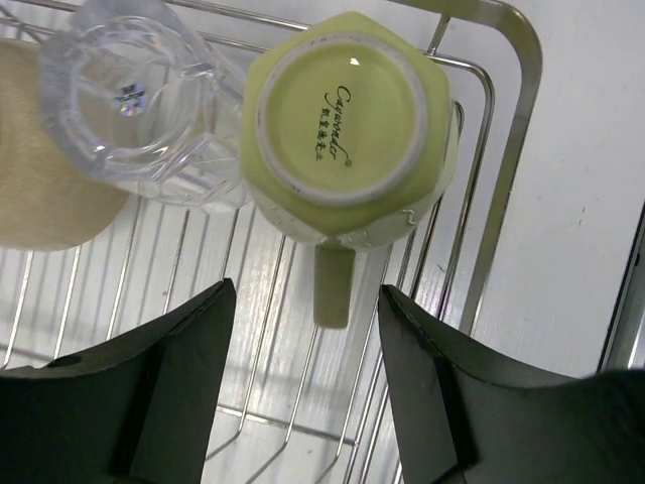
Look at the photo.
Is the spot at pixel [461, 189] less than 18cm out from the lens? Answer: no
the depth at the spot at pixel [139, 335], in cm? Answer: about 9.2cm
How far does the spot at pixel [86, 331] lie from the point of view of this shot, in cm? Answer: about 26.5cm
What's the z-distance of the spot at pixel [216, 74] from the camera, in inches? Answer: about 5.5in
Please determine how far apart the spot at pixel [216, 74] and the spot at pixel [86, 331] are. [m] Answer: about 0.212m
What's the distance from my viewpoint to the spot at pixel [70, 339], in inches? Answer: about 10.5in
